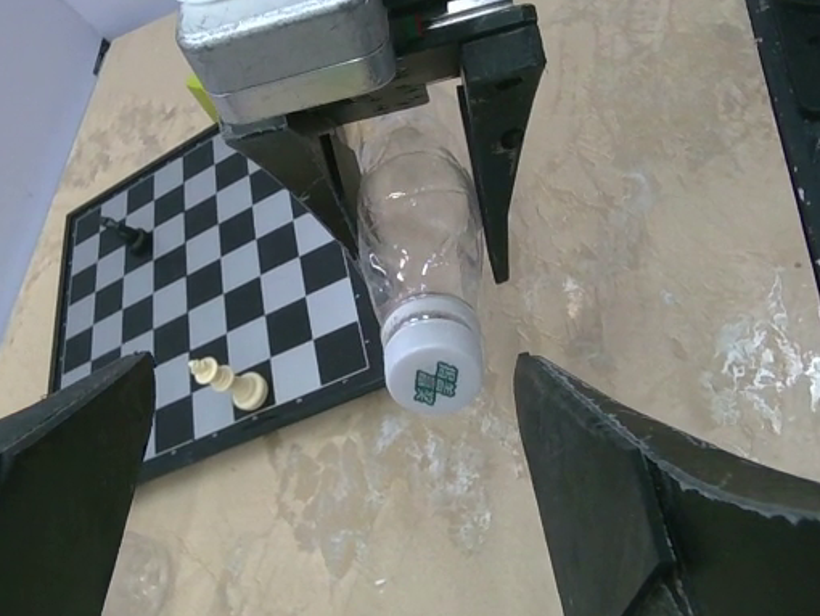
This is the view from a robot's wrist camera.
Q1. Scanning upward from the bottom edge of the image, which of the labelled bottle at column 418, row 225 or the white cap at column 433, row 353 do you hit last?
Options: the labelled bottle | the white cap
A1. the labelled bottle

Q2. Of the two sideways gaps around the chessboard at column 240, row 280, is the gap to the left border the larger one?
Options: yes | no
A2. no

